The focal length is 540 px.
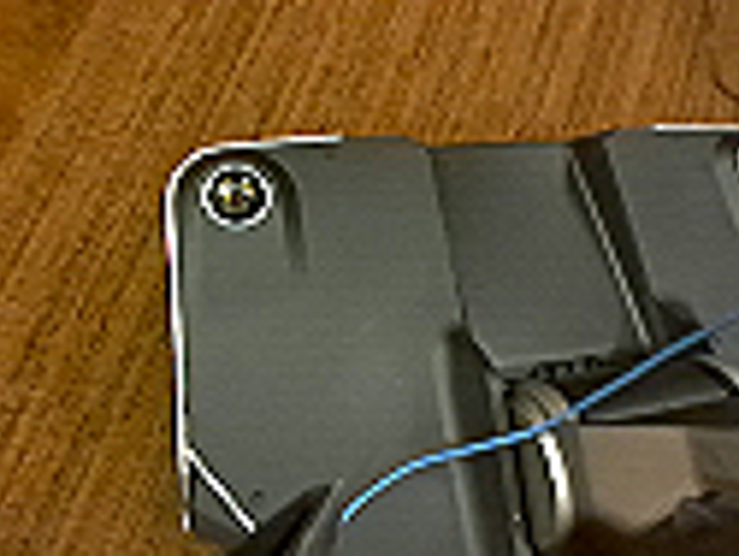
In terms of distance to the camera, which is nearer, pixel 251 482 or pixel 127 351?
pixel 251 482

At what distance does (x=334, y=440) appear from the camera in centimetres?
41.6

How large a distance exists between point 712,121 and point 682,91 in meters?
0.08

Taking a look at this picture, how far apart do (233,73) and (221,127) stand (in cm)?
8.3

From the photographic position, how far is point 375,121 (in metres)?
0.80

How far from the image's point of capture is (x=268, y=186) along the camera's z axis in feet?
1.50

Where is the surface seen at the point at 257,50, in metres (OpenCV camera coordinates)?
(-0.159, -0.328, 0.787)

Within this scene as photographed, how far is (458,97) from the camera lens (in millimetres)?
836

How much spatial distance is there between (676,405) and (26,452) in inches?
26.94

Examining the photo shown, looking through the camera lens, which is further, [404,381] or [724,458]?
[404,381]

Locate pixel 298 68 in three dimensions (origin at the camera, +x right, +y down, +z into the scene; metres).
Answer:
(-0.102, -0.307, 0.794)

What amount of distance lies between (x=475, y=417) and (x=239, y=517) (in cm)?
18.8

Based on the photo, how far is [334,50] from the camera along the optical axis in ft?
2.66

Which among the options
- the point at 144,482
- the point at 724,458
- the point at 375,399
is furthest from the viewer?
the point at 144,482

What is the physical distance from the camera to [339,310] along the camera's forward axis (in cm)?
44.4

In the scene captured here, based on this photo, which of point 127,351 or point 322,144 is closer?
point 322,144

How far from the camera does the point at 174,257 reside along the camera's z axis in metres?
0.44

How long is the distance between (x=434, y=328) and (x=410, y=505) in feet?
0.45

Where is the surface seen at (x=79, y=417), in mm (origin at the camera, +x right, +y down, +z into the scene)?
(-341, 165, 666)

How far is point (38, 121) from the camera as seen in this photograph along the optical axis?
0.72 metres

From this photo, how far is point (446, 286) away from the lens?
1.497ft

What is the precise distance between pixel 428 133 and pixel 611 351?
0.46m

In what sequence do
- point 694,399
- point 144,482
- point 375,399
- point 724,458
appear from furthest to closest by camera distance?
point 144,482 → point 375,399 → point 694,399 → point 724,458
